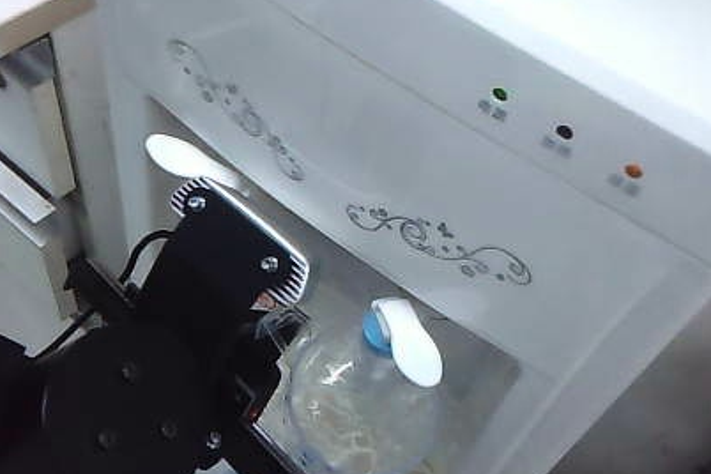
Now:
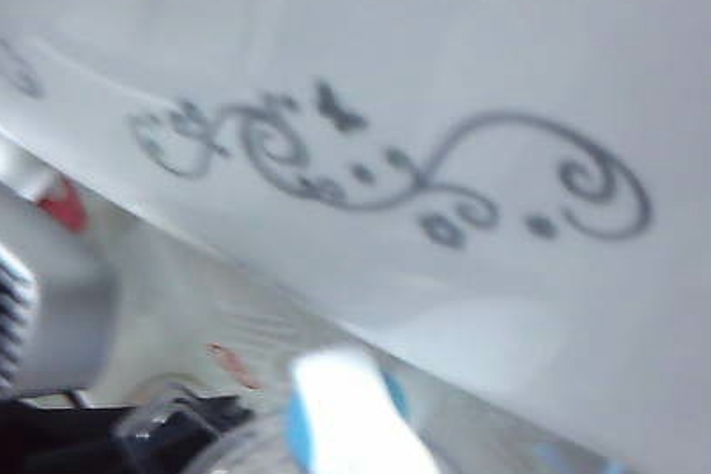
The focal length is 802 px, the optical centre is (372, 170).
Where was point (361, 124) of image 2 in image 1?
[451, 236]
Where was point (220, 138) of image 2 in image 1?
[390, 223]
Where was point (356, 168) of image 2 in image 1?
[443, 247]
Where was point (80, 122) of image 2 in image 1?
[316, 196]
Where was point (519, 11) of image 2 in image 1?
[510, 229]
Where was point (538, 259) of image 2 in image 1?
[496, 285]
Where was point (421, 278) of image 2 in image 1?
[453, 282]
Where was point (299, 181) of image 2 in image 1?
[419, 244]
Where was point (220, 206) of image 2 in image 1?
[374, 241]
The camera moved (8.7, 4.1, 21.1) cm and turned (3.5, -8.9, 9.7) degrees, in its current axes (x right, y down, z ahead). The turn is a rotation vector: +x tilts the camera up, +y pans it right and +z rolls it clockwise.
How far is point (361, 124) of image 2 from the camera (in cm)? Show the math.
Same point in image 1: (451, 236)
Lens distortion: small
Corrected for the turn = (451, 236) rotated by (-3.5, 8.9, -9.7) degrees = (595, 263)
Parallax in x = 595 - 361 = 234 px
Pixels from centre = 595 - 372 = 223 px
Depth = (focal length × move right - pixels from centre × move ahead) / parallax = (802 × 8.7 - 223 × 21.1) / 234 = (6977.4 - 4705.3) / 234 = 2272.1 / 234 = 9.7 cm
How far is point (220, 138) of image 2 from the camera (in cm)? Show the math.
Same point in image 1: (390, 223)
Lens distortion: small
Corrected for the turn = (390, 223) rotated by (-3.5, 8.9, -9.7) degrees = (529, 259)
Parallax in x = 529 - 220 = 309 px
Pixels from centre = 529 - 372 = 157 px
Depth = (focal length × move right - pixels from centre × move ahead) / parallax = (802 × 8.7 - 157 × 21.1) / 309 = (6977.4 - 3312.7) / 309 = 3664.7 / 309 = 11.9 cm
